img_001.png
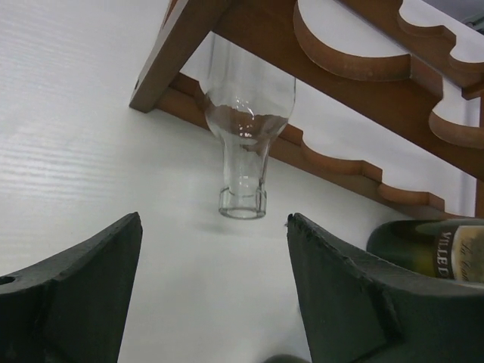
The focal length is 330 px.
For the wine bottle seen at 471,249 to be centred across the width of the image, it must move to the left.
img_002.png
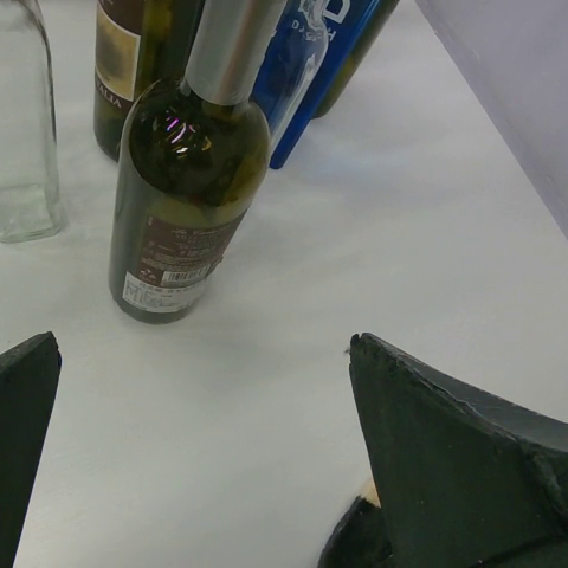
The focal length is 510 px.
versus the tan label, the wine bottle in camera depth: closer
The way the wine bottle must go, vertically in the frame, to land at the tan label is up.
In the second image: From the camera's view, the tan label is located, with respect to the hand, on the left.
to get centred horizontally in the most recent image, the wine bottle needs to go right.
